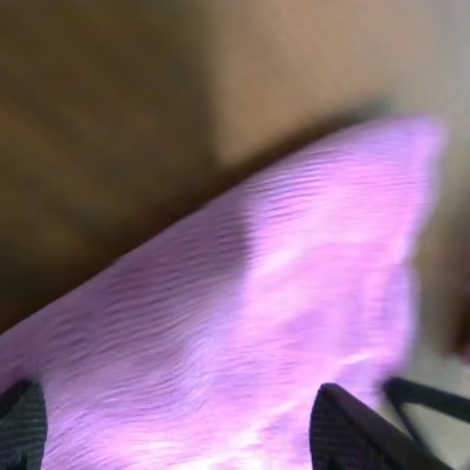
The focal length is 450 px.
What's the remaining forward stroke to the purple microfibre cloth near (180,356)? 3.1 cm
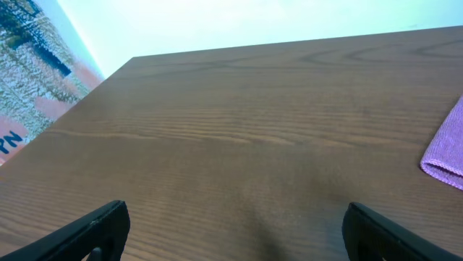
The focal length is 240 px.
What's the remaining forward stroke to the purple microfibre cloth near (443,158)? 14.2 cm
